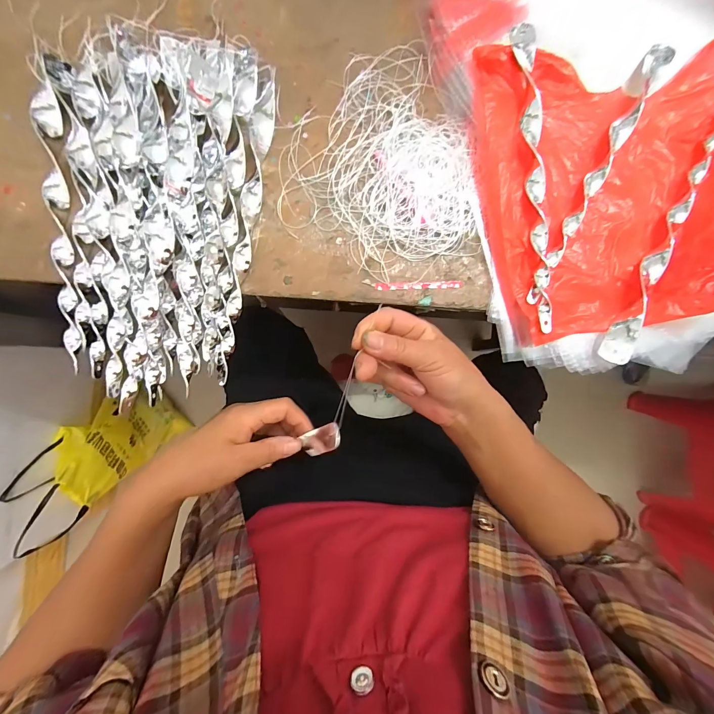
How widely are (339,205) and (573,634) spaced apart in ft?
1.161

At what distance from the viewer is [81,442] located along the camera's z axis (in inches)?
29.72

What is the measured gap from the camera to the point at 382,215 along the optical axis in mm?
310

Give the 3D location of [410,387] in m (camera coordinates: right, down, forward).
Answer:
(0.045, 0.025, 0.267)

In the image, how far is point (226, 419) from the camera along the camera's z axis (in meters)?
0.263

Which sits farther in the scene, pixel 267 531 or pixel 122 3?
pixel 122 3

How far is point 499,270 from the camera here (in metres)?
0.317

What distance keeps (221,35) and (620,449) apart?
165.5 cm

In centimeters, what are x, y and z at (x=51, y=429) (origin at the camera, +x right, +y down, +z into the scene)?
(-70.0, 16.6, 73.9)

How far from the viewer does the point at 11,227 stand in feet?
0.966

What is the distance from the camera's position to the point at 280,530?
0.858ft

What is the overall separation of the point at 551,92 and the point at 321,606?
480 millimetres

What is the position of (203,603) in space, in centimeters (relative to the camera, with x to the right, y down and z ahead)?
(-10.4, 16.7, 21.8)

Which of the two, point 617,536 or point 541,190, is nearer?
point 617,536

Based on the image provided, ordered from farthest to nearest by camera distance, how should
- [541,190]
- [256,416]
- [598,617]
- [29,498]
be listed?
[29,498] → [541,190] → [256,416] → [598,617]

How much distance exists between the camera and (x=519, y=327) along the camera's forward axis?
315mm

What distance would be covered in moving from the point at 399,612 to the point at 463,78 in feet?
1.484

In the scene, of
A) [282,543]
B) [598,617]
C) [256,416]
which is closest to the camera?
[598,617]

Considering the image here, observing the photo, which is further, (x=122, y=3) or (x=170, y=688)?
(x=122, y=3)

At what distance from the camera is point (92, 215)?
0.918ft

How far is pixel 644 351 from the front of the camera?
1.013ft

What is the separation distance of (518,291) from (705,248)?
0.163 meters

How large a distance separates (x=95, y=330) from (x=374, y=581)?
0.310 m
